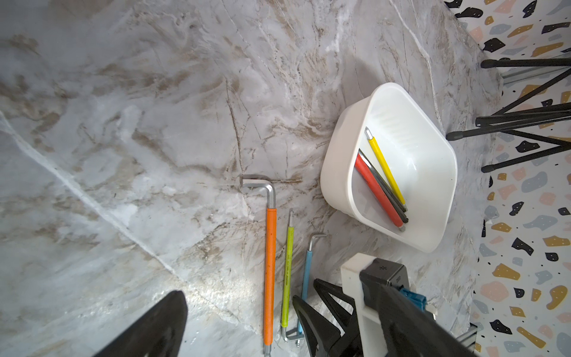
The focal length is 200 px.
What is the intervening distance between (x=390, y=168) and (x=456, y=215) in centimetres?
29.7

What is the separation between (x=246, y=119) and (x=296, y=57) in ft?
0.321

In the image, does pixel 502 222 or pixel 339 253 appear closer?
pixel 339 253

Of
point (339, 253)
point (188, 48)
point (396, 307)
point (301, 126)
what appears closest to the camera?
point (396, 307)

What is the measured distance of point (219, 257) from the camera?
215 millimetres

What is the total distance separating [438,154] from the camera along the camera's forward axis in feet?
1.078

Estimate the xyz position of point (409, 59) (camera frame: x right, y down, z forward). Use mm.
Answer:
(223, -207, 350)

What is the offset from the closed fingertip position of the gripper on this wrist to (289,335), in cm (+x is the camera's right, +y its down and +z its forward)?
(1.0, 13.6, 17.2)

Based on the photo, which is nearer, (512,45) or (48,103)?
(48,103)

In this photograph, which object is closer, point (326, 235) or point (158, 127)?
point (158, 127)

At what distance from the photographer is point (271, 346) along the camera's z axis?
25.5 centimetres

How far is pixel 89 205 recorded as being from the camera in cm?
16.1

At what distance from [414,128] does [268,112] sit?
22.0 cm

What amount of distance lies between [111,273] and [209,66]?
0.196 meters

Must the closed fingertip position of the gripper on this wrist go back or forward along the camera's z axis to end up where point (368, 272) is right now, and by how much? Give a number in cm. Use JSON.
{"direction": "forward", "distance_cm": 7.5}

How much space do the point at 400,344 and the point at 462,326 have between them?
74.7 centimetres

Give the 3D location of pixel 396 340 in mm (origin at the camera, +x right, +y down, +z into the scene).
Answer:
(47, 60, 82)

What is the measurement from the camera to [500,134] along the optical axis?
1.970 ft

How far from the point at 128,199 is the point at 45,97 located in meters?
0.086

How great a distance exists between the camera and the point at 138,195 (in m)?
0.176

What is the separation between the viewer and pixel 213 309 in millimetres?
216

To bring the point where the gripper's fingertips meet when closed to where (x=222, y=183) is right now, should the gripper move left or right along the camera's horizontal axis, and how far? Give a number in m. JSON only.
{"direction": "left", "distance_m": 0.063}

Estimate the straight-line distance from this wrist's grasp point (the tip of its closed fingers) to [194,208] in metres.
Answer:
0.139

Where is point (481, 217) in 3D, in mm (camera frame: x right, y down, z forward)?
(575, 85, 576)

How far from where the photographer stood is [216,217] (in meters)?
0.211

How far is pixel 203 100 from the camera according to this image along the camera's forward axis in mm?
196

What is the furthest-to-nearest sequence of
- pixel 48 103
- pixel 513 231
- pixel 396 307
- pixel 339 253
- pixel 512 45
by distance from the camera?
1. pixel 513 231
2. pixel 512 45
3. pixel 339 253
4. pixel 48 103
5. pixel 396 307
